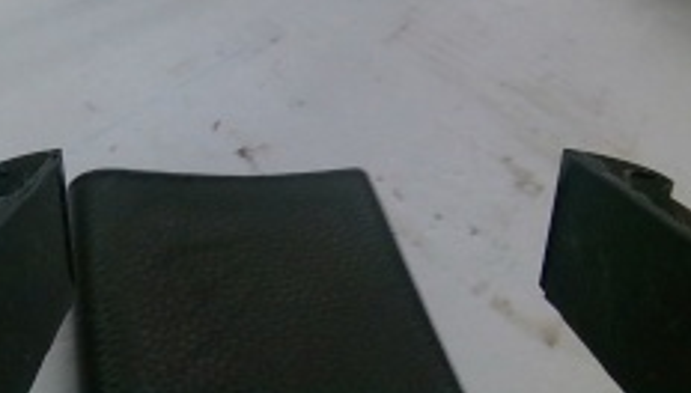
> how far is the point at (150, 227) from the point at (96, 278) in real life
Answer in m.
0.021 m
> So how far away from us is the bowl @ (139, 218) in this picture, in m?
not found
